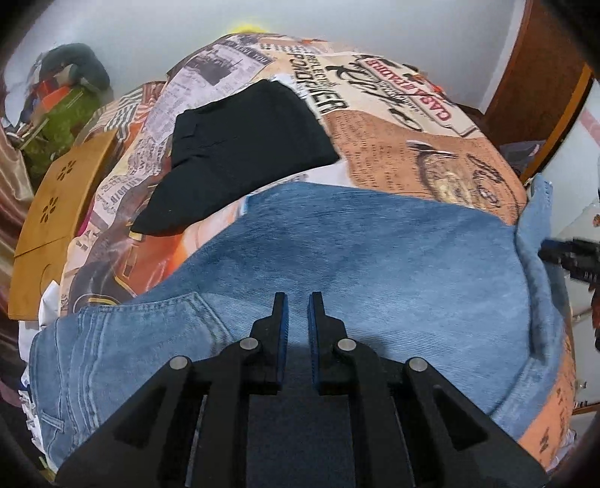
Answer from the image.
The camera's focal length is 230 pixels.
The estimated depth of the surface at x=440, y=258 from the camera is 5.9in.
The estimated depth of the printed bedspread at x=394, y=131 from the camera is 10.5in.
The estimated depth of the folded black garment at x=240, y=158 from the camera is 9.5in.
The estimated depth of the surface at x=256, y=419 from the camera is 3.1in.
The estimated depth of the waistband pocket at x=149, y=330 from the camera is 4.9in.
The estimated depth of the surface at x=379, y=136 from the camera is 9.6in.
